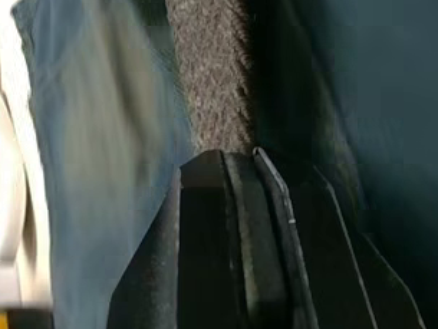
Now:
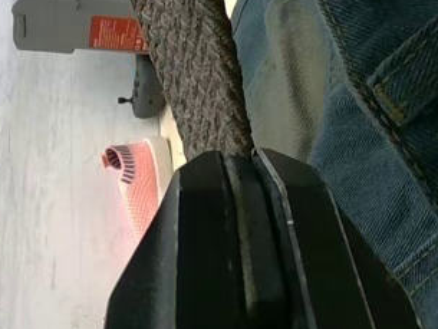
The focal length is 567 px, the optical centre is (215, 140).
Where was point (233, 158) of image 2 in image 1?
on the gripper
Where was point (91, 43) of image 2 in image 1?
out of view
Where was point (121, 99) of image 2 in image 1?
out of view
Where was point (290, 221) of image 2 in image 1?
on the gripper
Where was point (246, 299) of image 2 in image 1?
on the gripper
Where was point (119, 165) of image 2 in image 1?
out of view
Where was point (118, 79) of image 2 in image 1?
out of view
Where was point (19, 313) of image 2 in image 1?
out of view
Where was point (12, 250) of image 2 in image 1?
out of view
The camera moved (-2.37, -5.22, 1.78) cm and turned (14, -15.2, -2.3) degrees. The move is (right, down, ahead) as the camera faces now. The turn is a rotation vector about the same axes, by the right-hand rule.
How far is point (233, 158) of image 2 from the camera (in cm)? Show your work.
Match in image 1: it moves with the camera, so can't triangulate
Depth by eye ≈ 9.9 cm
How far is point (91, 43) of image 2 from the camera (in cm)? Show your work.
Match in image 1: out of view, so can't triangulate
Depth by eye ≈ 64.3 cm
